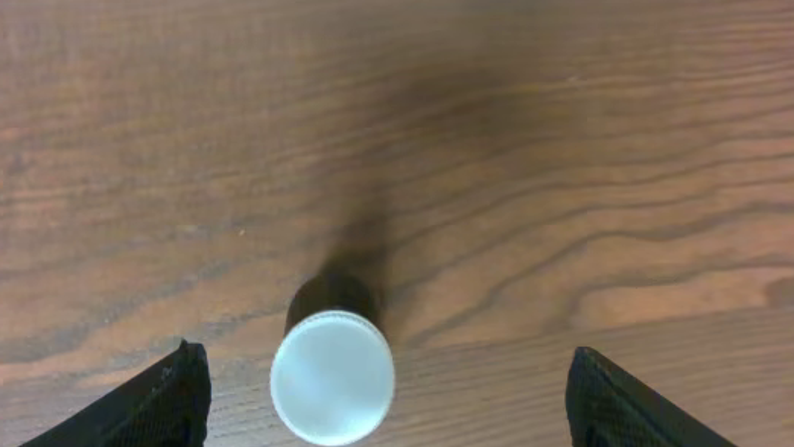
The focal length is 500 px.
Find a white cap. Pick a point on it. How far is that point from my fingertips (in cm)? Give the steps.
Where the fingertips would meet: at (386, 386), depth ~ 9.5 cm
White cap: at (333, 371), depth ~ 11.6 cm
Forward = object depth - fingertip depth = 11.6 - 9.5 = 2.1 cm
Right of the fingertips ~ -1.3 cm
Down from the fingertips ~ 0.5 cm
Distance = sqrt(forward**2 + right**2 + down**2) = sqrt(2.1**2 + (-1.3)**2 + 0.5**2) = 2.5 cm
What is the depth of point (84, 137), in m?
0.231
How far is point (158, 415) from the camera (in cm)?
7.5
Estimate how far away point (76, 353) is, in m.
0.216
